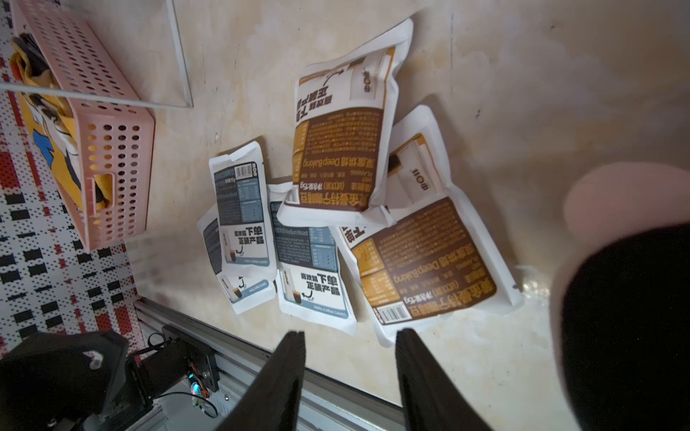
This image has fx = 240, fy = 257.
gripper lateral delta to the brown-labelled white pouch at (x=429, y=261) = right by 46 mm
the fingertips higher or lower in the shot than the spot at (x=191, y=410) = higher
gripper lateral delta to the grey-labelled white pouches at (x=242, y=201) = left by 107 mm
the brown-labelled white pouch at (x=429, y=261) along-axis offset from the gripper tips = 51 mm
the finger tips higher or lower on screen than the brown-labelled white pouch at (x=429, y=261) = lower
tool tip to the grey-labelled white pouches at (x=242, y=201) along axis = 157 mm
